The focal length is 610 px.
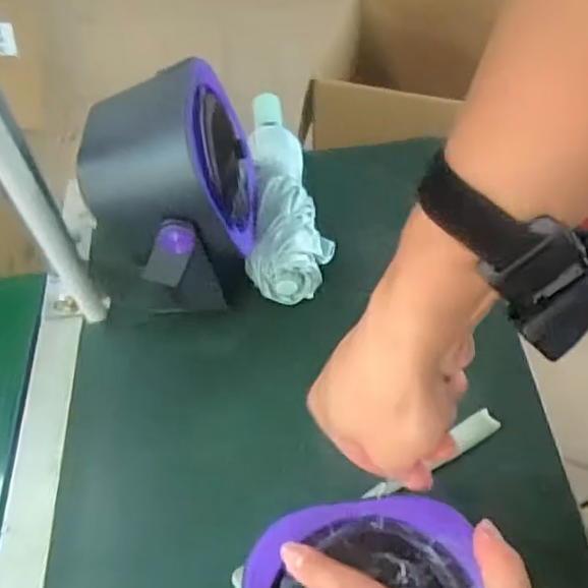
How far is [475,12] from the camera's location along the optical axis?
1531mm

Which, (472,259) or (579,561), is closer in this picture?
(472,259)

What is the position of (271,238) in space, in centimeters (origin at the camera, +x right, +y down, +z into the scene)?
(-2.0, -4.9, 54.5)

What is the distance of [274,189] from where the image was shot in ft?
1.91

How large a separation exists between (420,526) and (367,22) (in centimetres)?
140.0

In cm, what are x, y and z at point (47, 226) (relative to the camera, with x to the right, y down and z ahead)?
(-18.6, -5.1, 46.3)

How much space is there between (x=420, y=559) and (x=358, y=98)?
1049 millimetres

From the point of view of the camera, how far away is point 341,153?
0.69 meters

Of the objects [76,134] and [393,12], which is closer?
[393,12]

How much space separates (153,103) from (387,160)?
0.945ft

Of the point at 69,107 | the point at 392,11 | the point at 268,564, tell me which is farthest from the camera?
the point at 69,107

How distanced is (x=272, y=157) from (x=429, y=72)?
3.856 feet

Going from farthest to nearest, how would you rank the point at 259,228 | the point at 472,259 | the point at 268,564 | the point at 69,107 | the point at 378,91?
the point at 69,107, the point at 378,91, the point at 259,228, the point at 268,564, the point at 472,259

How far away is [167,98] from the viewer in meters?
0.49

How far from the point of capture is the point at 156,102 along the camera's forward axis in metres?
0.49

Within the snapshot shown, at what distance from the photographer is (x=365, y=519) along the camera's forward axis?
36.7cm

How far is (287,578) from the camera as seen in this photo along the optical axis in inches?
13.69

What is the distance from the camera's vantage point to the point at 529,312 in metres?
0.29

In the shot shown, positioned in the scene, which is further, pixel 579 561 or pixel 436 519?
pixel 579 561

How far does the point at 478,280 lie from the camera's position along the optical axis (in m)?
0.26

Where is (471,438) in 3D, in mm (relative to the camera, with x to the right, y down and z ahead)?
(142, 116, 491)

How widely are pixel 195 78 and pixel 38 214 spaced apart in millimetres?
165

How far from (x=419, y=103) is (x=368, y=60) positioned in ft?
1.42
